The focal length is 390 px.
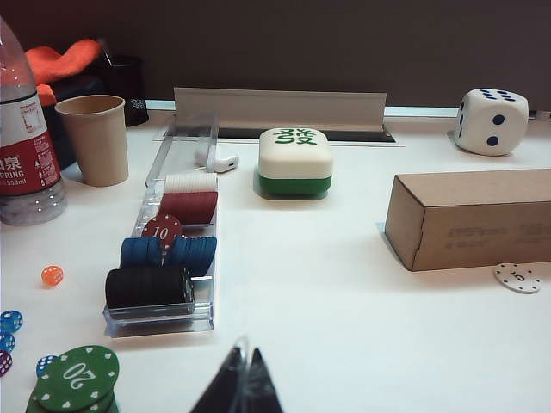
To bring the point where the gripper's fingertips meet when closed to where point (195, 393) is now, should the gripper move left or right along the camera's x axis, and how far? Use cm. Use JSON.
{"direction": "left", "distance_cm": 4.6}

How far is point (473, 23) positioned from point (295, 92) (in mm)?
316

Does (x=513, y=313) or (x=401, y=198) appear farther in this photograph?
(x=401, y=198)

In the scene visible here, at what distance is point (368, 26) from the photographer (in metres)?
0.661

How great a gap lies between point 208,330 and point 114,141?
0.917 ft

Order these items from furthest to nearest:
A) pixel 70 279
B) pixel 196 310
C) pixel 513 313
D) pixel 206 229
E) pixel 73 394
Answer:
pixel 206 229 → pixel 70 279 → pixel 513 313 → pixel 196 310 → pixel 73 394

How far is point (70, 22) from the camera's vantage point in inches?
25.87

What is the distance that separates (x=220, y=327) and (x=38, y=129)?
0.263m

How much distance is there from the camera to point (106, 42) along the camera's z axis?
674mm

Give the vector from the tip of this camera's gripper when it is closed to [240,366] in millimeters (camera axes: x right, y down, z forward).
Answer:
(-19, 69, 168)

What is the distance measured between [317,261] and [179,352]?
0.481ft

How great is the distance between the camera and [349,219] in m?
0.429

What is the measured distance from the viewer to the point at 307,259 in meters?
0.368

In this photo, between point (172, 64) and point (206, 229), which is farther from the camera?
point (172, 64)

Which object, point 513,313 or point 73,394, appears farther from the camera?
point 513,313

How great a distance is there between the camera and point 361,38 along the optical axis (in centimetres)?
67.2

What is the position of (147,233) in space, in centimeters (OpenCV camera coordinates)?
(-12.7, 2.4, 36.7)

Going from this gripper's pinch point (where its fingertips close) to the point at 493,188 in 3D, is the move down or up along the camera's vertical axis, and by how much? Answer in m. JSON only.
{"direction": "up", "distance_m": 0.056}

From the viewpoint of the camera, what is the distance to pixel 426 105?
738mm

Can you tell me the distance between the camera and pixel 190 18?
0.654 m

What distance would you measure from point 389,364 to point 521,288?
0.153 m

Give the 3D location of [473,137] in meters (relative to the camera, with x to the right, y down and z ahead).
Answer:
(0.285, -0.106, 0.589)

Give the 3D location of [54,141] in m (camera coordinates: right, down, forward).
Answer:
(-0.267, -0.077, 0.460)

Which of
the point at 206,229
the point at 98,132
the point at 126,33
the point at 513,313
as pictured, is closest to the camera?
the point at 513,313

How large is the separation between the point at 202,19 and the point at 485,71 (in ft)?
1.655

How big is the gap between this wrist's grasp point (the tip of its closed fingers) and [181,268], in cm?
20.2

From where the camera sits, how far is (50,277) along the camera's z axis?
326 millimetres
